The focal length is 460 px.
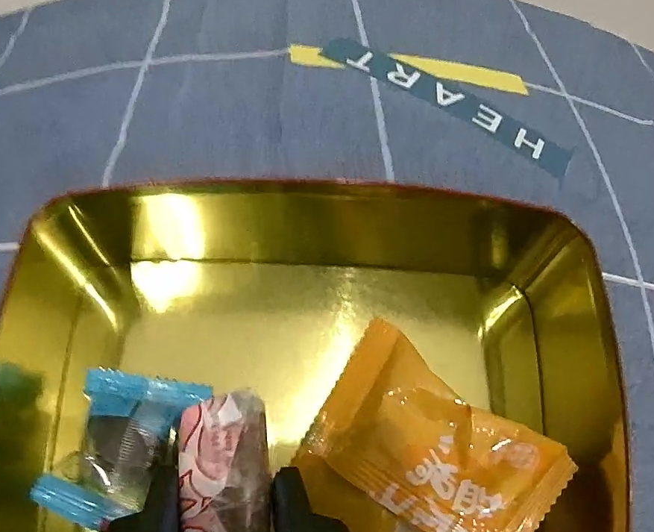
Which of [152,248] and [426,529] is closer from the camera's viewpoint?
[426,529]

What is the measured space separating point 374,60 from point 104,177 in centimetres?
15.5

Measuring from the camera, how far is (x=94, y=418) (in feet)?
0.38

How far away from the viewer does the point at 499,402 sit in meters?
0.15

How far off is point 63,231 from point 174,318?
0.166 feet

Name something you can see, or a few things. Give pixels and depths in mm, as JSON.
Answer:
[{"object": "light-blue wrapped candy", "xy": [116, 446], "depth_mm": 110}, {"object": "pink-wrapped snack", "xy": [224, 454], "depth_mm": 97}, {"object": "gold tin", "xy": [303, 222], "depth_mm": 144}, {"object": "orange packet", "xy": [437, 476], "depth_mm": 106}]

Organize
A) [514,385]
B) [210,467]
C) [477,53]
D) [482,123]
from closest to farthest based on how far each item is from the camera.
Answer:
[210,467]
[514,385]
[482,123]
[477,53]

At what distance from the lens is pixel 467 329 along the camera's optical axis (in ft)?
0.53

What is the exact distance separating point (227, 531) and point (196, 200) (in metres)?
0.09

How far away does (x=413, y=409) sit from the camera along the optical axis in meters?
0.12

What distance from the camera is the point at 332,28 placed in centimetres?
25.3

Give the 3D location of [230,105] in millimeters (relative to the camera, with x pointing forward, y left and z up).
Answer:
(214, 43, 80)

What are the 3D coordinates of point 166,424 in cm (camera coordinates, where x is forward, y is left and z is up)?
(11.7, 4.4, -4.4)

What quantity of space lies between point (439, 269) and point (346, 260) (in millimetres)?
35

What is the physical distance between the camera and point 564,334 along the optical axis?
0.14 meters

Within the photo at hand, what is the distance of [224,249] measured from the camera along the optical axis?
0.16 m

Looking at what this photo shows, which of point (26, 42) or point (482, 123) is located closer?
point (482, 123)

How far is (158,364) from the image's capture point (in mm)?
147
